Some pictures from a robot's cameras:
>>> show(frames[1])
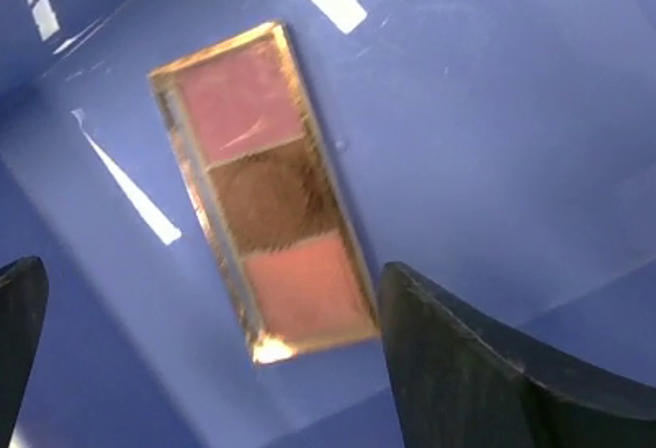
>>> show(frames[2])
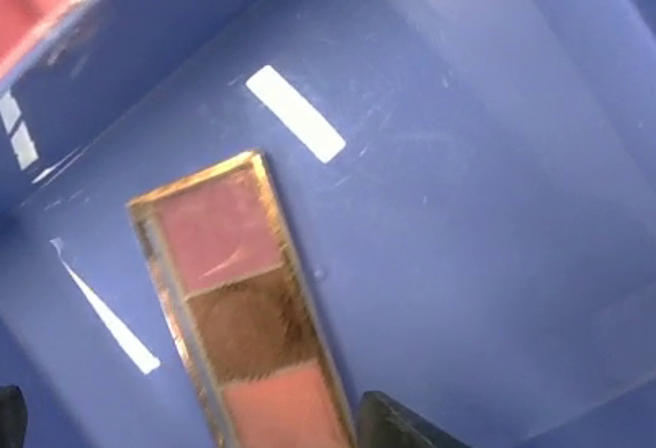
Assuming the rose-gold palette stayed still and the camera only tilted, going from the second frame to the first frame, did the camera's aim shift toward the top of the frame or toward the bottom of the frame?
toward the bottom of the frame

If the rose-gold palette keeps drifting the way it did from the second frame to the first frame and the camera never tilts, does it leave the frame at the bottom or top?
top

